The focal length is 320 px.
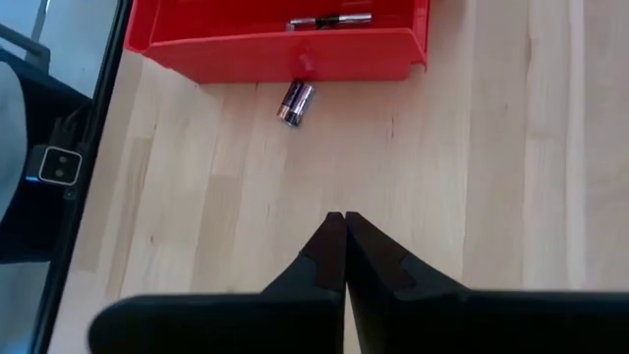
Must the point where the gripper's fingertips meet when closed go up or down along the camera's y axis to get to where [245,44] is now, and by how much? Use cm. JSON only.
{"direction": "up", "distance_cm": 14.1}

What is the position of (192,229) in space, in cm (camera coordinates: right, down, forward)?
(-14.1, 6.2, 37.4)

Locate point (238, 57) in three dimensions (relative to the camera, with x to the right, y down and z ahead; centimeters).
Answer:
(-7.6, -12.0, 32.4)

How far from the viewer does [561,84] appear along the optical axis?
300 millimetres

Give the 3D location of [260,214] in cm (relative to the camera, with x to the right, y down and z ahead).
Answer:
(-5.8, 4.3, 35.4)

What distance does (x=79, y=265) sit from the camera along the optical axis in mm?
408

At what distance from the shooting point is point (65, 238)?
418mm

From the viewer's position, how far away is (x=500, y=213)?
0.292 meters

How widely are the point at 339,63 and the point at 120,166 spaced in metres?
0.318

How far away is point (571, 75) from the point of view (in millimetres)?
299

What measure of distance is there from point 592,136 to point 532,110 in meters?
0.053

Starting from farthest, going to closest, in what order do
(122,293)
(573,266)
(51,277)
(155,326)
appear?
(51,277) > (122,293) > (573,266) > (155,326)

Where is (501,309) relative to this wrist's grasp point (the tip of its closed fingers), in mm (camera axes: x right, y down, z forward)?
(10, -4, -75)

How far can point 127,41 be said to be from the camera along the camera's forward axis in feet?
1.061

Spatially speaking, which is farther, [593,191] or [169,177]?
[169,177]

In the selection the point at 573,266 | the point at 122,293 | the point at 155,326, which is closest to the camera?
the point at 155,326

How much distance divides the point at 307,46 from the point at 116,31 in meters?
0.354

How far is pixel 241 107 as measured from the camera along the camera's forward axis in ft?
1.278

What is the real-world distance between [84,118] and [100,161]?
70 millimetres

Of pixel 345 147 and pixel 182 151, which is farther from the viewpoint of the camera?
pixel 182 151

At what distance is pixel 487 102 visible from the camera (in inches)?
12.37

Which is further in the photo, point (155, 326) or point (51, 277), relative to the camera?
point (51, 277)

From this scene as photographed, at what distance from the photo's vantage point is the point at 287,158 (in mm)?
359

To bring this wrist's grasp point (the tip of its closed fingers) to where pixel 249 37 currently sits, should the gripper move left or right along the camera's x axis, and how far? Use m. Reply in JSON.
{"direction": "left", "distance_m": 0.067}

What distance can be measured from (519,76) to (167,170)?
40.5cm

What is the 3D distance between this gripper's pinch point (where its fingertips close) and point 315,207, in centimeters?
23.1

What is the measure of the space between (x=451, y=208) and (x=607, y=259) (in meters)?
0.126
